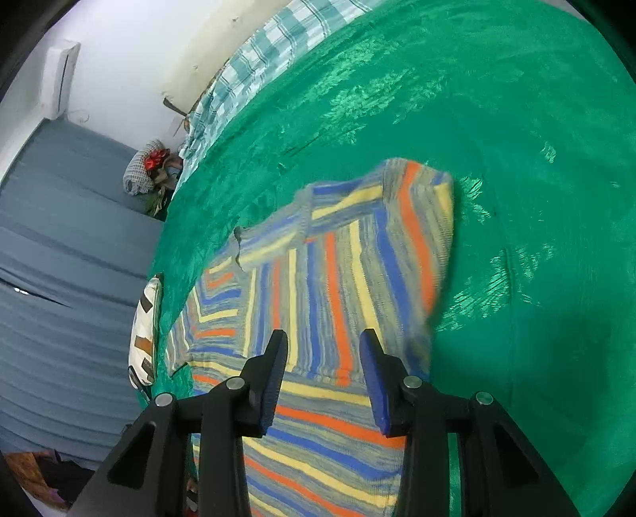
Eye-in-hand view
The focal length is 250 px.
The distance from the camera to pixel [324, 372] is 16.5 cm.
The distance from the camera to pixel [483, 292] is 11.7 cm.
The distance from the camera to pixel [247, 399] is 7.2 cm.
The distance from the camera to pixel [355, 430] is 13.3 cm.
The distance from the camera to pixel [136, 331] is 61.6 cm.
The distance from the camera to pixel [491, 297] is 11.3 cm.
